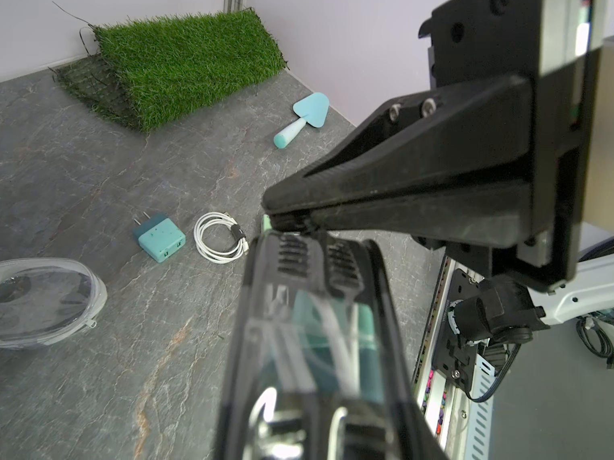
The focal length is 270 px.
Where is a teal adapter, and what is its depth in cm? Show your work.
Location: (159, 237)
Endpoints: (146, 221), (173, 253)
Apparent span = √((173 − 146)² + (253 − 221)²) = 42 px
Actual span ≈ 5.0 cm
Depth = focal length × actual span / apparent span = 270 × 5.0 / 42 = 32.1 cm
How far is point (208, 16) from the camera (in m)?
0.55
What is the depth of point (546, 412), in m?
0.46
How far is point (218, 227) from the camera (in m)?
0.40
